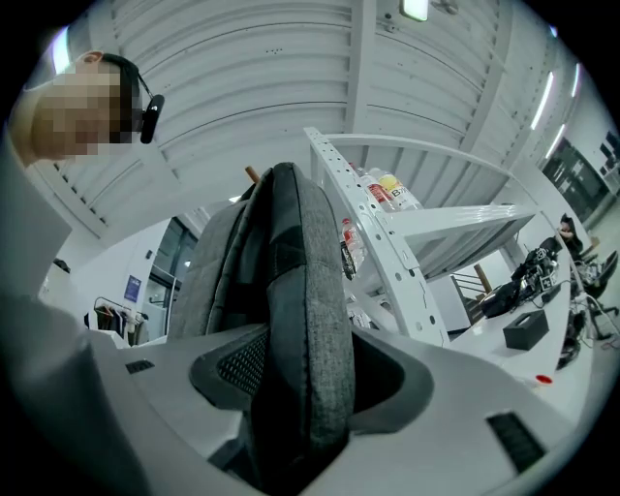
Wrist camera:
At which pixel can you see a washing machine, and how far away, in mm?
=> Can't see any washing machine
